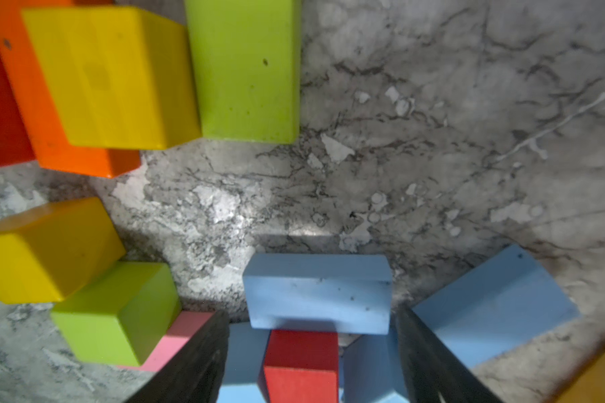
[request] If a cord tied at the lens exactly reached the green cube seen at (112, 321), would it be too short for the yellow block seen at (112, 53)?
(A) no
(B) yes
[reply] A
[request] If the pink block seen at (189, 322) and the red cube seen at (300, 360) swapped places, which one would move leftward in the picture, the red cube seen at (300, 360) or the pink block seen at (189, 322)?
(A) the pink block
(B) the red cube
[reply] B
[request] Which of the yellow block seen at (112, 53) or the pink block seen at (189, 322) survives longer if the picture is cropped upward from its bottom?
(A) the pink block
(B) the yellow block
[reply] B
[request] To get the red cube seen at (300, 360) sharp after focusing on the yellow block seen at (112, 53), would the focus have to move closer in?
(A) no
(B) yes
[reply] A
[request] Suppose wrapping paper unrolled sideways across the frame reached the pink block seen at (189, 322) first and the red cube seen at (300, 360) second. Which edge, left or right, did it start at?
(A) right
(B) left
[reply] B
